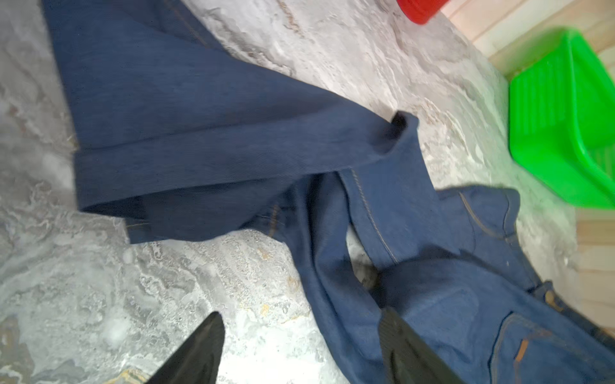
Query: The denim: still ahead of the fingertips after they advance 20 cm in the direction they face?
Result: No
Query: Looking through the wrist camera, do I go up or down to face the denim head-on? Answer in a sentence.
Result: To be aimed dead at the denim, I should move in my camera view up.
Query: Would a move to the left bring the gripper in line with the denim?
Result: Yes
